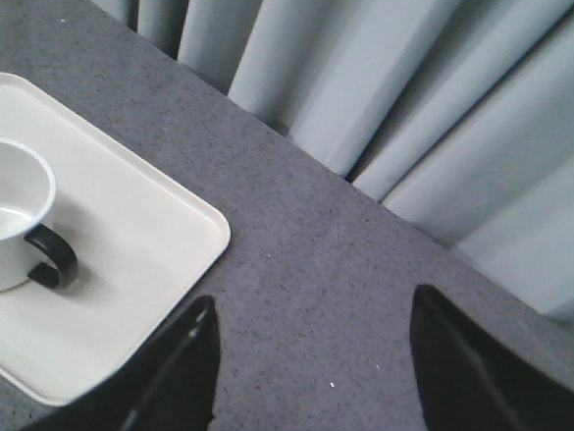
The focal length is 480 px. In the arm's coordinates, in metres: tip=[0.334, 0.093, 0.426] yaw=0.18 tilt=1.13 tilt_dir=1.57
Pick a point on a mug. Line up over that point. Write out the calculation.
Mug: pixel (26, 177)
Spot straight below the gripper: below the image
Offset right in the image ≈ -0.162 m
Offset up in the image ≈ 0.222 m
Image right, in the arm's axes = (cos(yaw), sin(yaw)) = (cos(0.18), sin(0.18)) = (0.984, 0.179)
Image up, in the arm's axes = (-sin(yaw), cos(yaw)) = (-0.179, 0.984)
Move = offset right * image right + offset up * image up = -0.162 * (0.984, 0.179) + 0.222 * (-0.179, 0.984) = (-0.199, 0.189) m
Target = tip + move = (0.334, 0.093) + (-0.199, 0.189) = (0.135, 0.282) m
Length of the move = sqrt((-0.199)^2 + 0.189^2) = 0.274 m
Lined up to begin with (within 0.02 m)? 0.274 >= 0.02, so no
